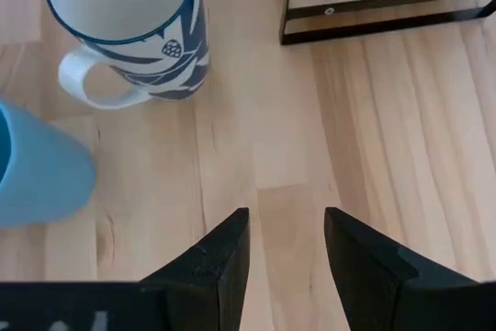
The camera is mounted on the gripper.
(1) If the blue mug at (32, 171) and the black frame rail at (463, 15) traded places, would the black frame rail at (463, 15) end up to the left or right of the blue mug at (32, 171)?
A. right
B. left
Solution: B.
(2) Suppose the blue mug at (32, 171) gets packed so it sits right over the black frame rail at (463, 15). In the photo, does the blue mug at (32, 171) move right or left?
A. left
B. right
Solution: B.
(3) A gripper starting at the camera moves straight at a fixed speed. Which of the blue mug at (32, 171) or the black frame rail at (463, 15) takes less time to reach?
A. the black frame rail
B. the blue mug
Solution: B.
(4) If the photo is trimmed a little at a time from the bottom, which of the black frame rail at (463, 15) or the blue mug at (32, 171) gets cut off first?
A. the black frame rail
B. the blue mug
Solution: B.
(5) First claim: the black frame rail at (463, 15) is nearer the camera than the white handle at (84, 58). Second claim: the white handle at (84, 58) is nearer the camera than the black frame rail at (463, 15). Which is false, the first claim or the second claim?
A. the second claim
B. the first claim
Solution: B.
